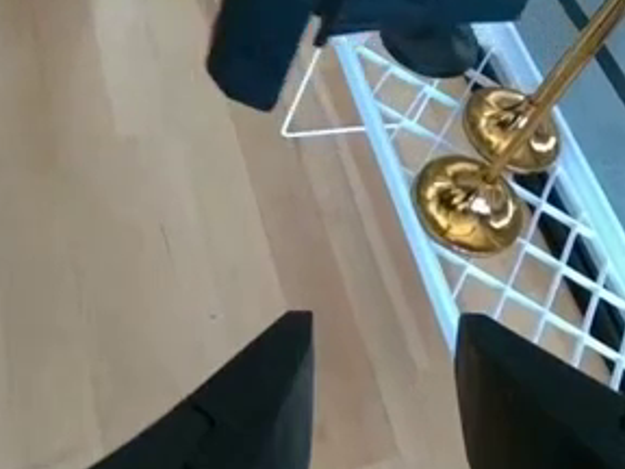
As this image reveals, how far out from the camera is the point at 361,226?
0.565 meters

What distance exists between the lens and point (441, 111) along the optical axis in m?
0.454

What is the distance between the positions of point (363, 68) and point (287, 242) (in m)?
0.150

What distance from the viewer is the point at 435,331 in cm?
53.5

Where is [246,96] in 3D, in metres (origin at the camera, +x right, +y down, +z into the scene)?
(-0.022, -0.047, 0.239)

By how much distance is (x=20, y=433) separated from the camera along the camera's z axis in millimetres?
429

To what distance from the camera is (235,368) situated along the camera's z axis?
84mm

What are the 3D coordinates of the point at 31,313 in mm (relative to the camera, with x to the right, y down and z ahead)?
(-184, 52, 466)

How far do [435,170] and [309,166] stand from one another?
18.9 cm

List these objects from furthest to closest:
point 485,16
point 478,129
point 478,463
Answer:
1. point 478,129
2. point 485,16
3. point 478,463

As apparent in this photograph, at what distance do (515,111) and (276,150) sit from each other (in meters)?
0.212

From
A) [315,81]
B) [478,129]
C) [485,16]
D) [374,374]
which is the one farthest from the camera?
[315,81]

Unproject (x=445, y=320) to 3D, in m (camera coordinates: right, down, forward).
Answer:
(0.069, 0.044, 0.366)

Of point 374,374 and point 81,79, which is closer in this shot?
point 374,374

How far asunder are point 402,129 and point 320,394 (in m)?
0.189

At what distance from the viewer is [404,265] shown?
0.557 meters

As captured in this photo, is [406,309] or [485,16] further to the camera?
[406,309]

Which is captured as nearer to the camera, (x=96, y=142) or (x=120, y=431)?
(x=120, y=431)

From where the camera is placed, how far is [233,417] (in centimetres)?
7.1

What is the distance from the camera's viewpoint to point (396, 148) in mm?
436

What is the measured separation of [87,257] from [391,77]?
0.242m

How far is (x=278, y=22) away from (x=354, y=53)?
0.244 metres

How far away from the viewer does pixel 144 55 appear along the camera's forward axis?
597 millimetres
